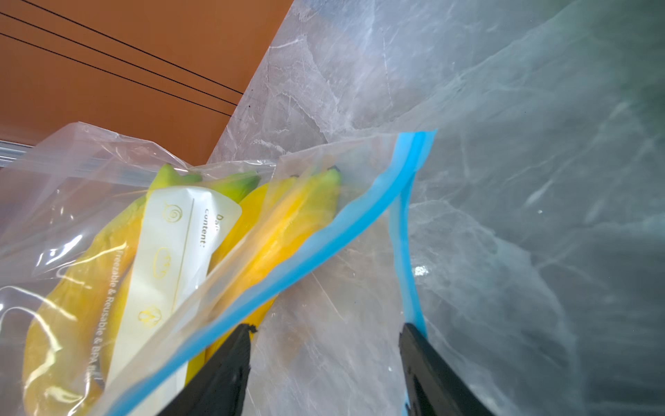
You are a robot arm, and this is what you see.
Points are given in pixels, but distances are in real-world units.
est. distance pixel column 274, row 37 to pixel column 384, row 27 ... 24.5 centimeters
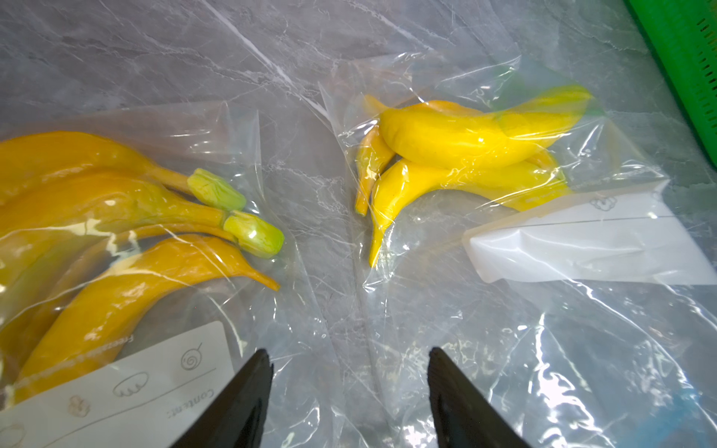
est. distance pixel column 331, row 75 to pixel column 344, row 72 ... 1.2 centimeters
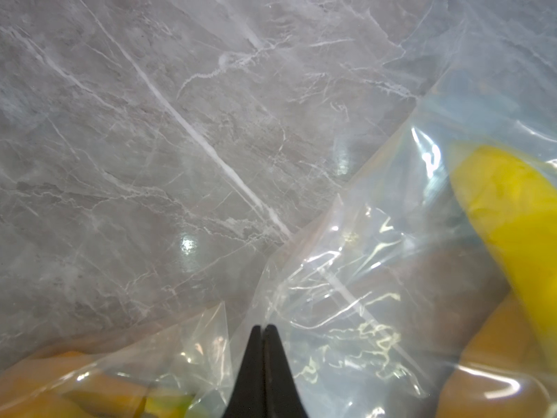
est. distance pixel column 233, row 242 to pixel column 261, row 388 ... 8.6 centimeters
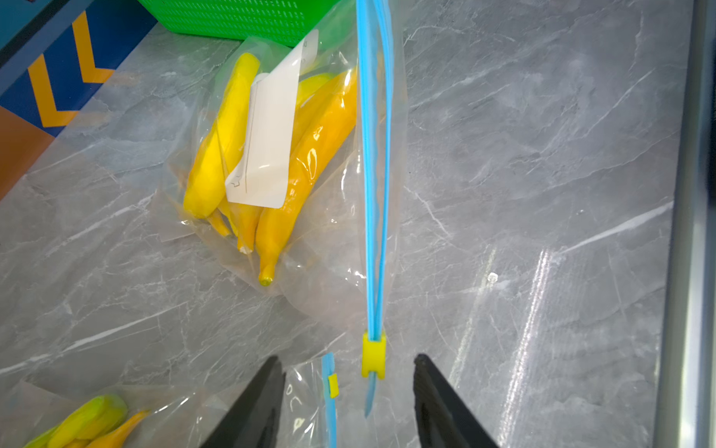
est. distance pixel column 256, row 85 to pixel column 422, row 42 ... 23.3 centimeters
